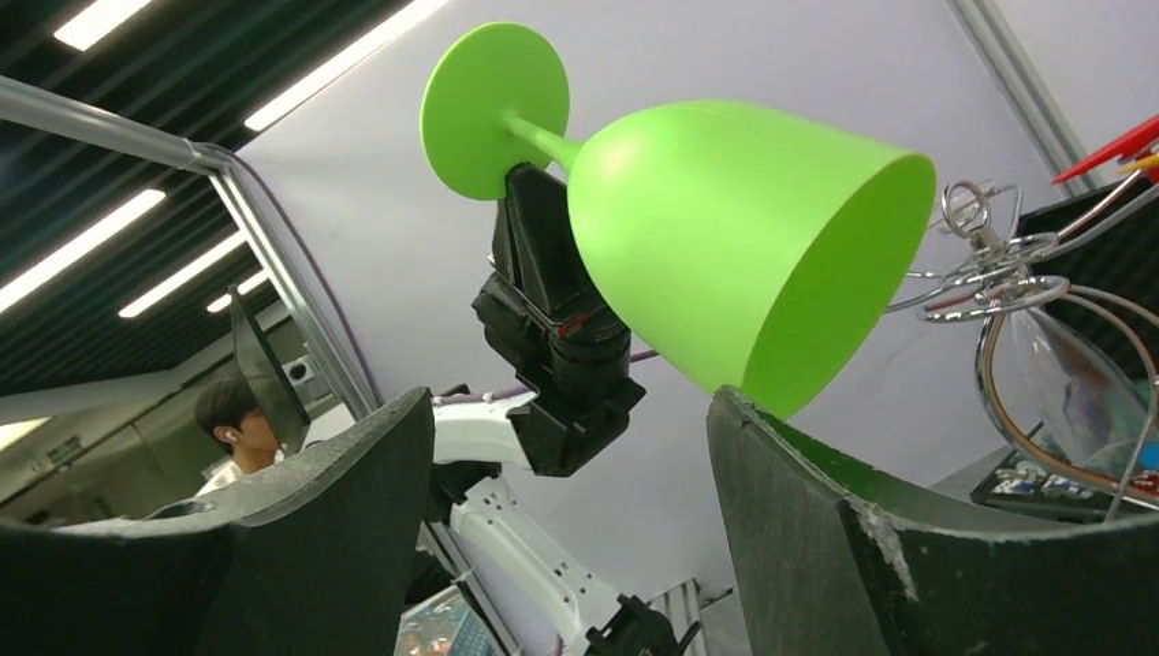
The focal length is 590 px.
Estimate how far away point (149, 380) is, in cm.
467.3
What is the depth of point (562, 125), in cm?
26.8
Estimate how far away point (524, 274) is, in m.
0.32
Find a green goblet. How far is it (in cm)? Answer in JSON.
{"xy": [751, 212], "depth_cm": 13.6}
